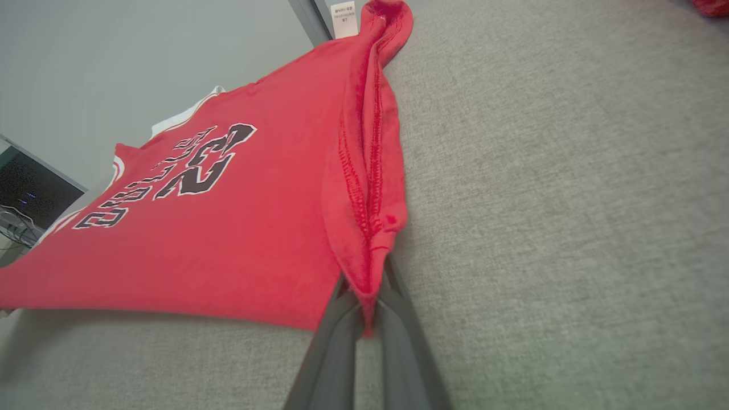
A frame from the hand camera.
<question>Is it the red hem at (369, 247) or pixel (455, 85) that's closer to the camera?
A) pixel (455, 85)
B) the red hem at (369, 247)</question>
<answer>B</answer>
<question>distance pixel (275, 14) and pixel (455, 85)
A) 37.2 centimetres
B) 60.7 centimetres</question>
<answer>B</answer>
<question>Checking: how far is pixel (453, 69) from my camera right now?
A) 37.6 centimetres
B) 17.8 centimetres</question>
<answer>B</answer>
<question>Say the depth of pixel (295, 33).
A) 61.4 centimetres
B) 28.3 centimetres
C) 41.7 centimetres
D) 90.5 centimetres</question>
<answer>A</answer>
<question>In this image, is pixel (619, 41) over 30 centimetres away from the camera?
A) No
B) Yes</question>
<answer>A</answer>
